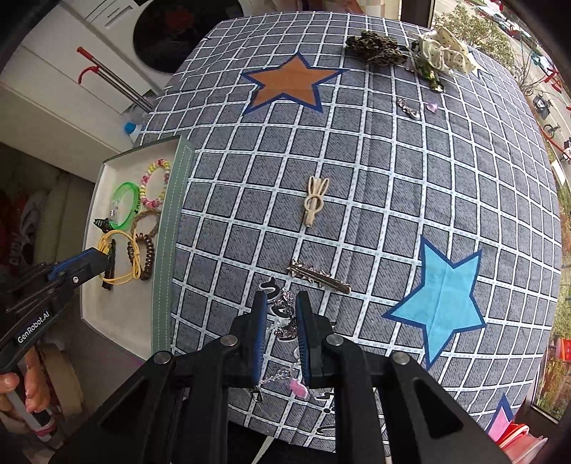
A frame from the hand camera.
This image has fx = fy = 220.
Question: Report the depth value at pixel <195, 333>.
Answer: 233 mm

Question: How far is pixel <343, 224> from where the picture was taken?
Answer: 210 mm

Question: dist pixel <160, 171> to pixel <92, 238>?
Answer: 189 mm

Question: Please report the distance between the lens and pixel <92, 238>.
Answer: 291 mm

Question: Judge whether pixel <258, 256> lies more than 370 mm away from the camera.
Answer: No

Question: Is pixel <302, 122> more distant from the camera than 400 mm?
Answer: No

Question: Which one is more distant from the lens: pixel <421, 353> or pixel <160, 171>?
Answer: Pixel <160, 171>

